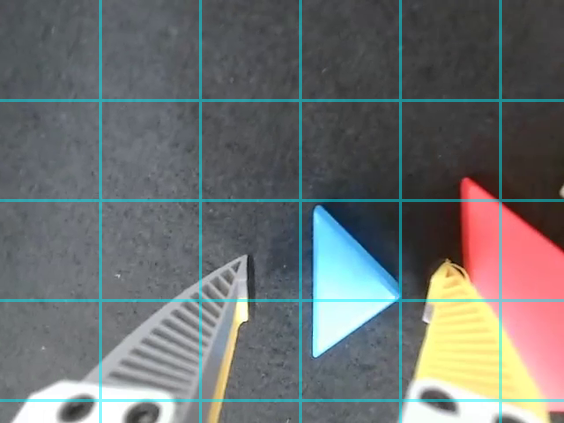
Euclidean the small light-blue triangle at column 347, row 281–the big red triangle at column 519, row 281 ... 4.3 cm
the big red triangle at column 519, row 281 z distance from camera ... 10.2 cm
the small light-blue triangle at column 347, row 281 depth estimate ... 11.4 cm
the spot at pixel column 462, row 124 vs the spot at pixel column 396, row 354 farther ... the spot at pixel column 396, row 354
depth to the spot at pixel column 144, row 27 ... 10.7 cm
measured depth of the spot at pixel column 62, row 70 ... 11.7 cm
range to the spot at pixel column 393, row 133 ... 10.1 cm
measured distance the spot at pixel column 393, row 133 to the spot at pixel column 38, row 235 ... 12.1 cm
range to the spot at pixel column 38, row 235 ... 13.9 cm
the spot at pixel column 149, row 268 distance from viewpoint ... 13.3 cm
